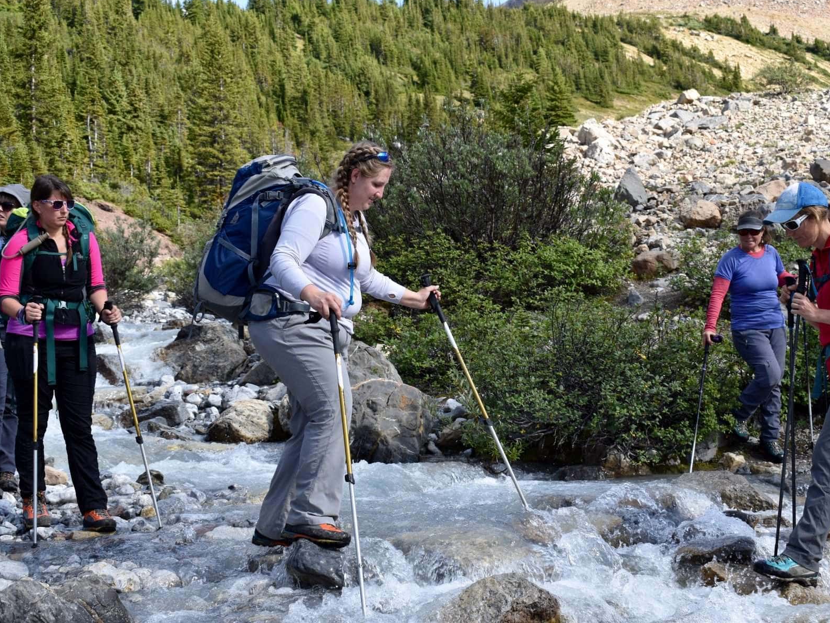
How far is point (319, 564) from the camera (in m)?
4.270
